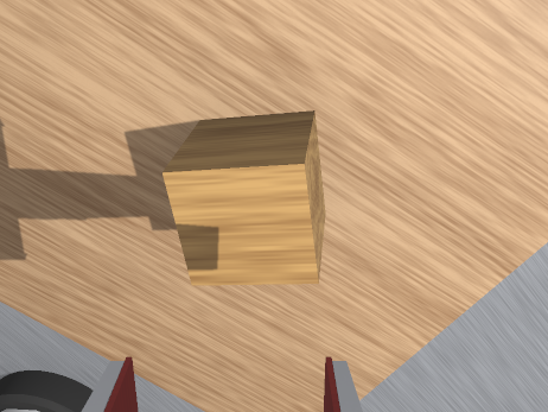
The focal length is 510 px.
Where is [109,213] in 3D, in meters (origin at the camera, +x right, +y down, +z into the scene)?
(-0.079, 0.003, 0.244)

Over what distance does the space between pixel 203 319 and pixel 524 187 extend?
0.545 feet

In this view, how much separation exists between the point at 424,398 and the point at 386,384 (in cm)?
2.2

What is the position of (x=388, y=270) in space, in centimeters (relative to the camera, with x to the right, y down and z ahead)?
(5.3, 2.9, 23.8)

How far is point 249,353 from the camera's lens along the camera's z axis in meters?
0.279

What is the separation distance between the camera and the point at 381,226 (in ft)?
0.744

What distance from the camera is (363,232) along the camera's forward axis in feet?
0.754

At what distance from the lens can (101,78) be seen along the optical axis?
0.209 metres

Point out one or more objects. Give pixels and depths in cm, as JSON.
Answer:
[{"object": "cube", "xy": [249, 200], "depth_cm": 17.2}]

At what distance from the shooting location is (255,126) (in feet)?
0.647

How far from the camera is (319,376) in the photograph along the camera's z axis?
281mm

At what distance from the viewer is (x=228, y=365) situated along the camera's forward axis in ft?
0.938

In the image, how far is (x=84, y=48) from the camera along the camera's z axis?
8.00 inches
